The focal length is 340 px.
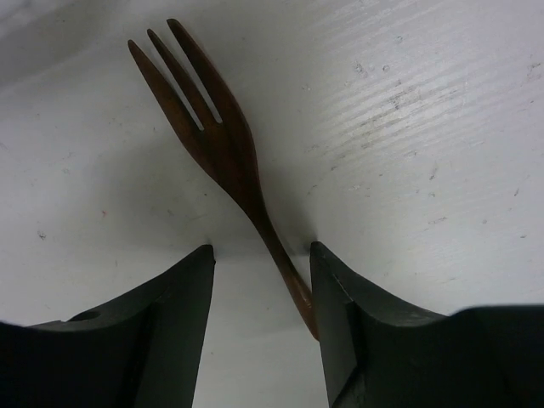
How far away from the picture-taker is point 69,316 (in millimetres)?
174

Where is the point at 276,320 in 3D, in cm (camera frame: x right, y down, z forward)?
(0.2, 6.2, 18.1)

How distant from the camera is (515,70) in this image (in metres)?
0.11

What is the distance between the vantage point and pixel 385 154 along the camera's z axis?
0.413 feet

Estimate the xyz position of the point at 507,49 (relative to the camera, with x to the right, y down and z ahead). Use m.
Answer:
(0.075, -0.050, 0.106)

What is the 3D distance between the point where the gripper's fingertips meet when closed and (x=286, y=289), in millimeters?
30

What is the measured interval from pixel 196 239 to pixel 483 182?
12.1 cm

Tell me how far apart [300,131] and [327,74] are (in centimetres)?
2.1

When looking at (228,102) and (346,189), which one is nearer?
(228,102)

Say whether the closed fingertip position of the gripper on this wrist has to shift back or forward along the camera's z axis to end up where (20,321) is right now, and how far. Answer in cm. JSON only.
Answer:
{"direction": "forward", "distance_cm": 2.7}

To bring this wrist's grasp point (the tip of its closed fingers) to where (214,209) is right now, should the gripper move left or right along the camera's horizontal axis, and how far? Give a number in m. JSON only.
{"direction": "left", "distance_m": 0.019}

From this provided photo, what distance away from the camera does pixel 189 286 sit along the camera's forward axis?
0.10 meters

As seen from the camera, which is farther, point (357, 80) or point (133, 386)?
point (357, 80)

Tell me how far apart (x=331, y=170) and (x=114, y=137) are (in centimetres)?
8.1

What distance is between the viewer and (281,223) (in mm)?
142

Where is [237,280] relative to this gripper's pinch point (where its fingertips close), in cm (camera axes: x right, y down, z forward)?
(-1.2, 1.7, 1.3)

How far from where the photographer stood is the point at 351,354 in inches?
2.73

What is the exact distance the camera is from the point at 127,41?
102mm

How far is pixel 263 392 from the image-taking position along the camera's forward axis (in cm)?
22.5

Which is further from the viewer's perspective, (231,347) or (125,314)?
(231,347)

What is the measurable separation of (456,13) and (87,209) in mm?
149

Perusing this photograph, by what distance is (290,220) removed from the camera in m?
0.14

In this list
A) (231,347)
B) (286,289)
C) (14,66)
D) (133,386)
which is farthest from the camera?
(231,347)

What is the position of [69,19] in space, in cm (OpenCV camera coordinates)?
(-6.0, -5.5, 9.8)

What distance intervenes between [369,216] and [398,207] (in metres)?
0.01

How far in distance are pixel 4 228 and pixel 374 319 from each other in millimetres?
155

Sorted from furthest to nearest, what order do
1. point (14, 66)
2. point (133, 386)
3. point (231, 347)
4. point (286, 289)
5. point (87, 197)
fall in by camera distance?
point (231, 347) > point (286, 289) > point (87, 197) > point (14, 66) > point (133, 386)
